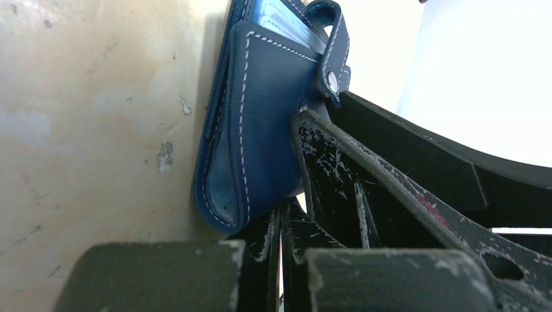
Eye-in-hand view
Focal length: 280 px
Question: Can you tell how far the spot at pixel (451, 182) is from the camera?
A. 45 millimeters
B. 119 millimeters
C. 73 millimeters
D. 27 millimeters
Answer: B

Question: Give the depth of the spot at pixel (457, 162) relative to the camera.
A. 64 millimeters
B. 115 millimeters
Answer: B

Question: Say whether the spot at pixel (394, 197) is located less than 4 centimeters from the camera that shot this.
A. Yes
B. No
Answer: B

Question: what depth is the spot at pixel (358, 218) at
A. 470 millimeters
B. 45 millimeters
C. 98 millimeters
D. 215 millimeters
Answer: C

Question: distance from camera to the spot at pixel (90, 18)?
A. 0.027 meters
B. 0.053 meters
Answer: B

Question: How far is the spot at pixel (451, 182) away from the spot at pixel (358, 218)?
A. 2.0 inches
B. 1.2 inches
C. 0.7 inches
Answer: A

